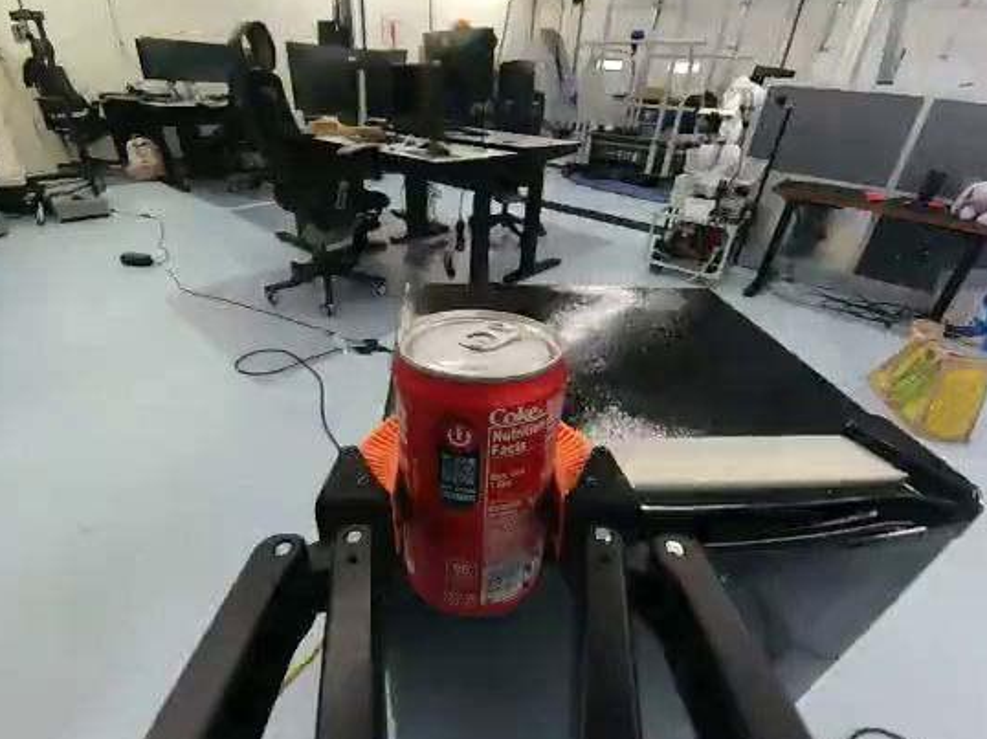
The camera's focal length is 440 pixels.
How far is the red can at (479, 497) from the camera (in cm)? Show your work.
Actual size ≈ 11.7 cm
Endpoints: (479, 312), (479, 613)
Size in the image = 613 − 312 = 301 px
Depth = focal length × actual size ÷ size in the image = 440 × 11.7 ÷ 301 = 17.1 cm
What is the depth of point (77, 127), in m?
4.381
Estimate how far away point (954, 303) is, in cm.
244.3
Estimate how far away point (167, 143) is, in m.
4.531
